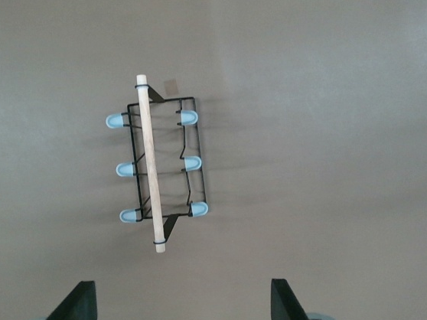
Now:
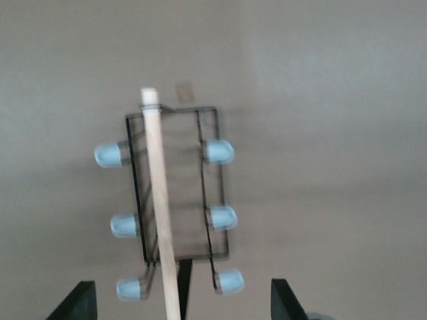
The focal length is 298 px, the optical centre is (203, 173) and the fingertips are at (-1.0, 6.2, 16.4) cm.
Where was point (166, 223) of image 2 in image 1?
[152, 161]
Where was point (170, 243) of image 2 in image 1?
[155, 175]
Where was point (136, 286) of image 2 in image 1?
[133, 214]
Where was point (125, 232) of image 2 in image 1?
[126, 174]
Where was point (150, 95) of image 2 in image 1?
[141, 78]
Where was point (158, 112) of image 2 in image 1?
[147, 90]
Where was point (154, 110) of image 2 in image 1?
[145, 88]
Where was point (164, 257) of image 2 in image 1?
[151, 187]
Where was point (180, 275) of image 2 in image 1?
[167, 222]
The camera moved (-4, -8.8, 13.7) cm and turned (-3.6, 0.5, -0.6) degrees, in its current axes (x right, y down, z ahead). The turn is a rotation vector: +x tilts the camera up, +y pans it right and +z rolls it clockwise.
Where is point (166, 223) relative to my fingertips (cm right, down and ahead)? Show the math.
Match in image 1: (152, 161)
Lens distortion: small
Without the rotation = (152, 161) rotated by (3.6, -0.5, 0.6) degrees = (149, 142)
Parallax in y = 142 − 223 = -81 px
Pixels from centre = 142 − 173 = -31 px
Depth = (focal length × move down − pixels from centre × move ahead) ÷ parallax = (298 × (-8.8) − (-31) × 13.7) ÷ (-81) = (-2622.4 − (-424.7)) ÷ (-81) = -2197.7 ÷ (-81) = 27.1 cm
Right of the camera = (x − centre x) × depth ÷ focal length = (166 − 203) × 27.1 ÷ 298 = -3.4 cm
Down from the camera = (y − centre y) × depth ÷ focal length = (223 − 173) × 27.1 ÷ 298 = 4.5 cm
From the fingertips = (right, down, depth) − fingertips = (-3.4, 4.5, 27.1) − (-1.0, 6.2, 16.4) = (-2.4, -1.7, 10.7) cm
Would closing now pinch that exact spot? no
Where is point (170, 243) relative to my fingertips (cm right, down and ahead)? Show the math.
Match in image 1: (155, 175)
Lens distortion: small
Without the rotation = (155, 175) rotated by (3.6, -0.5, 0.6) degrees = (152, 156)
Parallax in y = 156 − 243 = -87 px
Pixels from centre = 156 − 173 = -17 px
Depth = (focal length × move down − pixels from centre × move ahead) ÷ parallax = (298 × (-8.8) − (-17) × 13.7) ÷ (-87) = (-2622.4 − (-232.9)) ÷ (-87) = -2389.5 ÷ (-87) = 27.5 cm
Right of the camera = (x − centre x) × depth ÷ focal length = (170 − 203) × 27.5 ÷ 298 = -3.0 cm
Down from the camera = (y − centre y) × depth ÷ focal length = (243 − 173) × 27.5 ÷ 298 = 6.5 cm
From the fingertips = (right, down, depth) − fingertips = (-3.0, 6.5, 27.5) − (-1.0, 6.2, 16.4) = (-2.0, 0.3, 11.1) cm
Would closing now pinch that exact spot? no
